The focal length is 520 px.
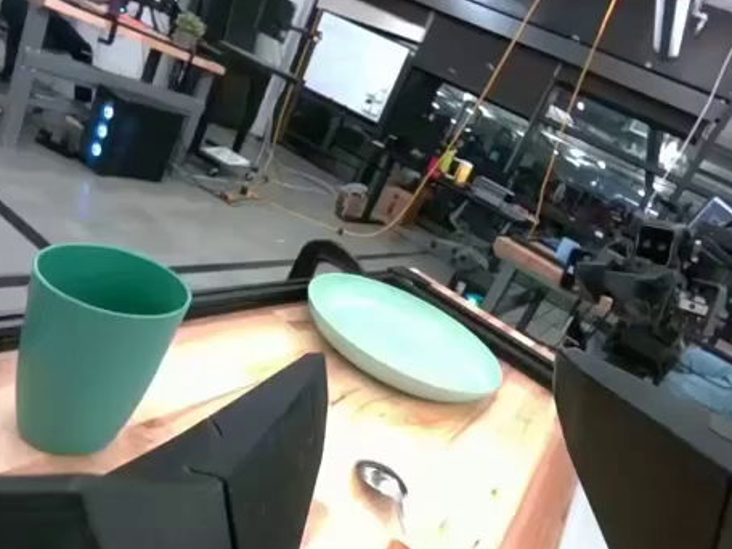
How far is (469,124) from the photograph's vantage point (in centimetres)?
460.3

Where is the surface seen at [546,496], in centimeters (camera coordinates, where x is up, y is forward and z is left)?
(-20.5, 46.6, -16.7)

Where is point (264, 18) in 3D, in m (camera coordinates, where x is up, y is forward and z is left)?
(2.001, 4.125, 0.790)

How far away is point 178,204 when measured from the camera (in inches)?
134.53

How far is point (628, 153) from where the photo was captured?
432.9 cm

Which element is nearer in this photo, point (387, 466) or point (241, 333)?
point (387, 466)

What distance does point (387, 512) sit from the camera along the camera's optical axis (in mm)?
364

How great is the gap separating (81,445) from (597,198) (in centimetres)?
467.3

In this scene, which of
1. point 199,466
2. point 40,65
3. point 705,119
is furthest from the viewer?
point 705,119

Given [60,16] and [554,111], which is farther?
[554,111]

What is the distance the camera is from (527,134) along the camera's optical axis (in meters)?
4.511

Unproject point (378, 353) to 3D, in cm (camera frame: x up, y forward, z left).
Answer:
(-9.1, 59.5, -1.5)

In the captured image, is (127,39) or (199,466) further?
(127,39)

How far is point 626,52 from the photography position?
4.352 meters

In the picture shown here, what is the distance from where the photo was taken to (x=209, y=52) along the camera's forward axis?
12.262ft

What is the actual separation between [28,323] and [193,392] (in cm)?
14.4

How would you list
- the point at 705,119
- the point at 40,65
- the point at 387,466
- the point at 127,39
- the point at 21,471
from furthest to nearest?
the point at 705,119
the point at 127,39
the point at 40,65
the point at 387,466
the point at 21,471

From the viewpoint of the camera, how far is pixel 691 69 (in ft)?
13.770

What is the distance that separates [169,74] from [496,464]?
3.642 meters

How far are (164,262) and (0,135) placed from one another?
1.429m

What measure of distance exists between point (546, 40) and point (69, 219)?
3.997 meters

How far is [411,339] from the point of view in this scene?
67.7 centimetres

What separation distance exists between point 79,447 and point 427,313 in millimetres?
515
